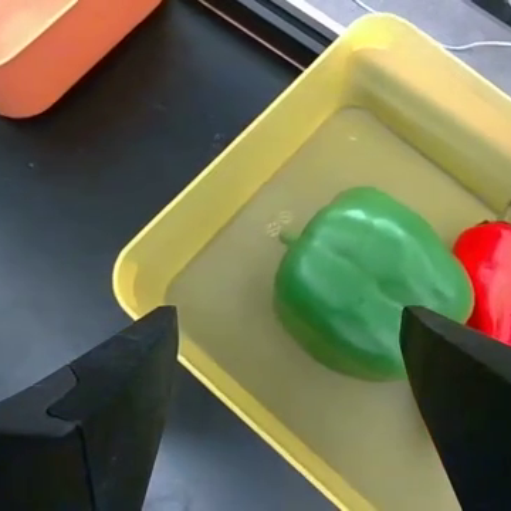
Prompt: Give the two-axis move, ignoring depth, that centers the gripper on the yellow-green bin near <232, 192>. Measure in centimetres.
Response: left: 2.4 cm / up: 0.3 cm

